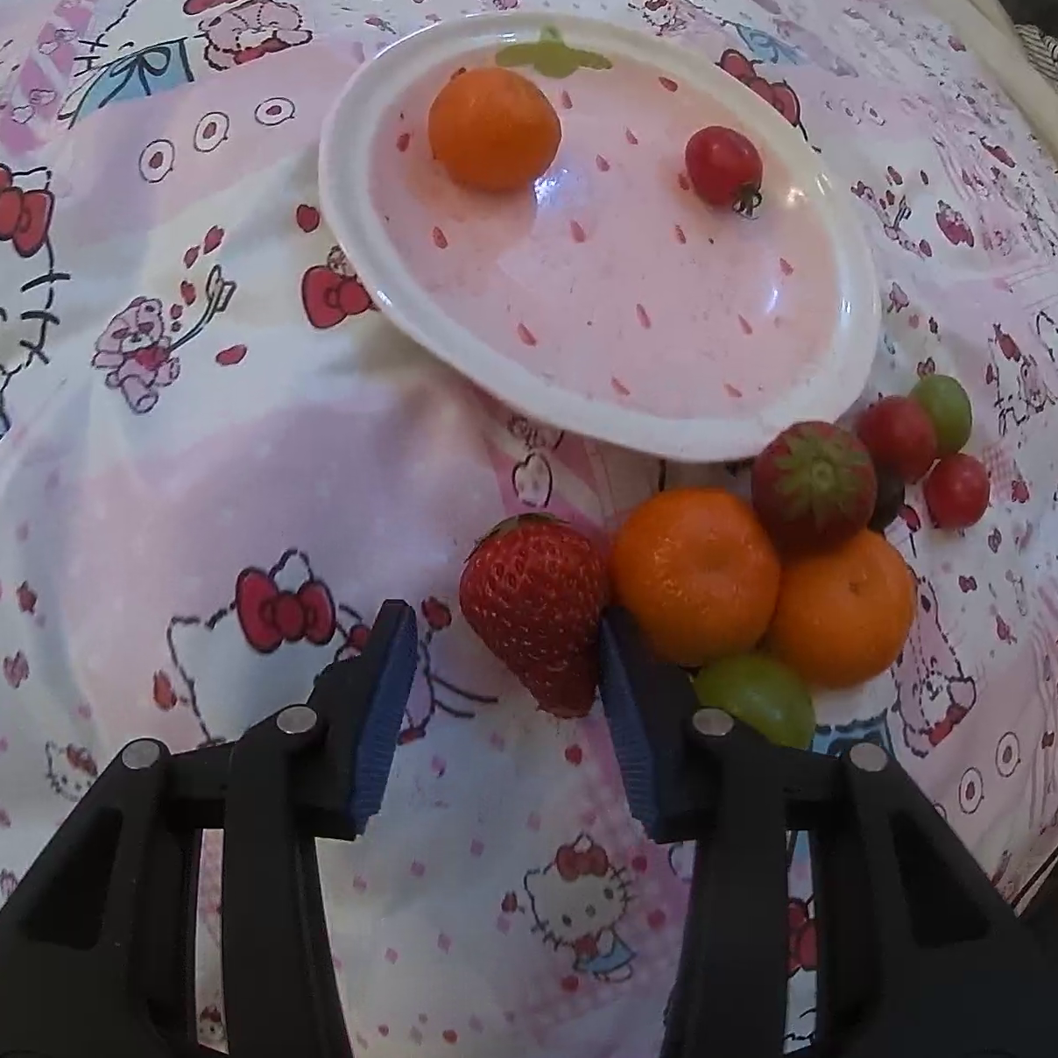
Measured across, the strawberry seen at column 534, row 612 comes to 2.9 cm.
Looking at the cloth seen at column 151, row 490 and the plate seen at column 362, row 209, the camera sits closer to the cloth.
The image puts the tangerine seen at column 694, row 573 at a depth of 11.0 cm.
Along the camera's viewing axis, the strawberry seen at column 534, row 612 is 10.5 cm out.
